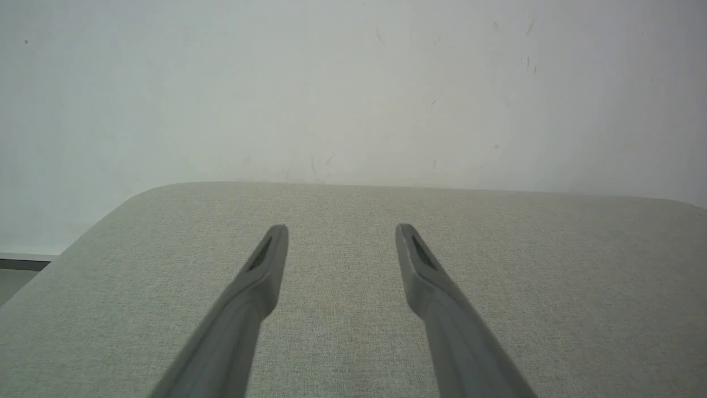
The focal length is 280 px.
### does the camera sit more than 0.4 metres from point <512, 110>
Yes

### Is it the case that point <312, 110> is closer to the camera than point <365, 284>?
No

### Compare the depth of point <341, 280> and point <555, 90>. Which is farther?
point <555, 90>

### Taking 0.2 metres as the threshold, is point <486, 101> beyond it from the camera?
Yes

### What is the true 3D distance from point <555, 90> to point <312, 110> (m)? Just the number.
0.476

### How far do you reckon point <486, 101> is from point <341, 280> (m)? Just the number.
0.471

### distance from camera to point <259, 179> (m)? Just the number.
0.622

